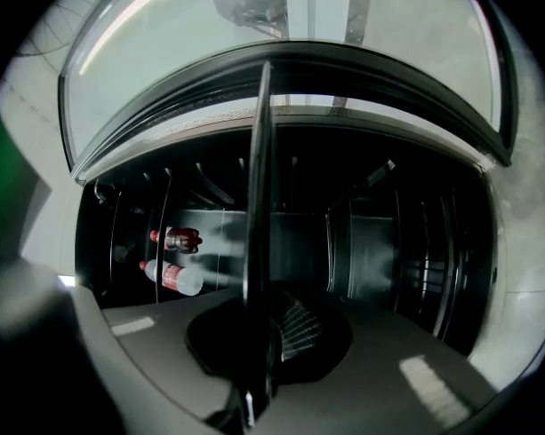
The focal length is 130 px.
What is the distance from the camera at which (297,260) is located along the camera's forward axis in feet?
1.243

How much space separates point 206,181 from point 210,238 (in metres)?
0.254

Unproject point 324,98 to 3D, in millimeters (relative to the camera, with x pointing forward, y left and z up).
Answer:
(710, -357, 836)

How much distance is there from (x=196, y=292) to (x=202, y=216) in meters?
0.243

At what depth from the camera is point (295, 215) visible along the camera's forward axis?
393mm

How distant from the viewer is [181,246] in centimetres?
25.7

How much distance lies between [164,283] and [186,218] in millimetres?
234

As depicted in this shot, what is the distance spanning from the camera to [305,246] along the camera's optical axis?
1.243 feet

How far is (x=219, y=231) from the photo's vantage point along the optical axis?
0.401m

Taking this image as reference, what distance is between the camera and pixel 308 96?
71.7 centimetres

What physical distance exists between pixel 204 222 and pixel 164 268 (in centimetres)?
18.8

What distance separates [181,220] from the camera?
42.3 centimetres

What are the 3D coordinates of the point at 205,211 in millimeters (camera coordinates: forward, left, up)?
(417, 222, 19)

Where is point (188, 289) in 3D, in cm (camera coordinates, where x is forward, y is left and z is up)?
(25.4, 19.4, -16.6)

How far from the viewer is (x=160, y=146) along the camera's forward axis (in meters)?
0.129

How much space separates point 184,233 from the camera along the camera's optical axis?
0.872 ft
